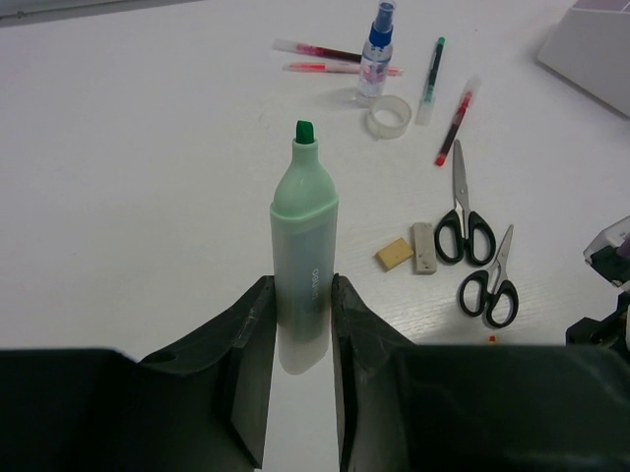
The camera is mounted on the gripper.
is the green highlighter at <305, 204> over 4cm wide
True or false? false
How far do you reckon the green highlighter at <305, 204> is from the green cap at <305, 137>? 1.9cm
